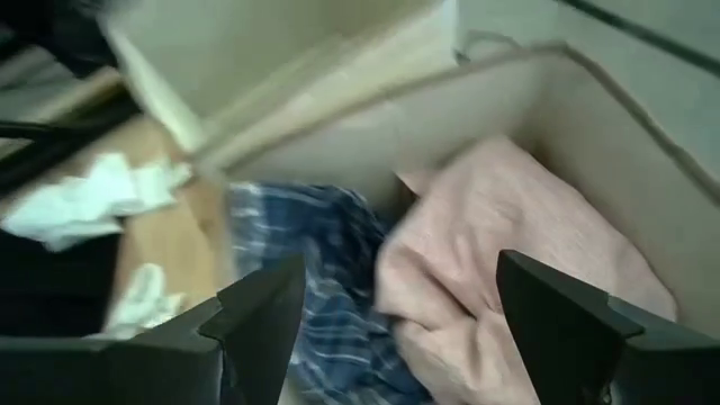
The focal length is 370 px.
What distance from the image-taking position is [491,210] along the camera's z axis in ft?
0.98

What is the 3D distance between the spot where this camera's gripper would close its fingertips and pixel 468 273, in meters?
0.20

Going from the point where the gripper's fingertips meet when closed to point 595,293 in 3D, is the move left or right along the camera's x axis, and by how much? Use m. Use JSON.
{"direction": "right", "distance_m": 0.038}

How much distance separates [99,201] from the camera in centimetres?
49.4

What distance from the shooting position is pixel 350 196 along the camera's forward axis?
0.32m

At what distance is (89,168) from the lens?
59.1cm

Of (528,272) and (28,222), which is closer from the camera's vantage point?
(528,272)

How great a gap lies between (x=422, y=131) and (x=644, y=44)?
42.1 centimetres

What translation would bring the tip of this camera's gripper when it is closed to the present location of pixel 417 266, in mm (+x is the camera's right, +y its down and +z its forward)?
(35, 33, 194)

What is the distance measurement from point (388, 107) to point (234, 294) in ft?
0.79

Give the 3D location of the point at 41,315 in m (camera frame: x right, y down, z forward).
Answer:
(-0.360, 0.125, 0.402)

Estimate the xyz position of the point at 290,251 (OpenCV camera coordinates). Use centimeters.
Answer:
(-5.9, 3.8, 29.4)

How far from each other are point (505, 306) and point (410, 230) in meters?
0.21

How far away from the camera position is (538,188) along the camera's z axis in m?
0.30

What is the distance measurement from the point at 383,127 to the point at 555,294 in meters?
0.24

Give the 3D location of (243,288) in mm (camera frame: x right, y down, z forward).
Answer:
(-26, 18, 78)

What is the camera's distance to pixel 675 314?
0.756 feet

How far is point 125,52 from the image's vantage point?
14.40 inches

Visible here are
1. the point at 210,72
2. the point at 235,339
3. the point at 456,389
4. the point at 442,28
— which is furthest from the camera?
the point at 210,72

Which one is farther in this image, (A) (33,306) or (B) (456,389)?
(A) (33,306)

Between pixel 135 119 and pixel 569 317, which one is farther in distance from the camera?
pixel 135 119

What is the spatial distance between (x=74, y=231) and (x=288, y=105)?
0.38m

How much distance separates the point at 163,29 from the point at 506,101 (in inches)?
15.56

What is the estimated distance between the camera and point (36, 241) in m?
0.47

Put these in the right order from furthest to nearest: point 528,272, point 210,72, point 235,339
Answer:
point 210,72 → point 528,272 → point 235,339

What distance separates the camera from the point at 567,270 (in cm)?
25.0

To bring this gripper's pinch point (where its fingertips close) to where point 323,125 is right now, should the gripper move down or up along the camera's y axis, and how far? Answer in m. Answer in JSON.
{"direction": "up", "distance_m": 0.081}
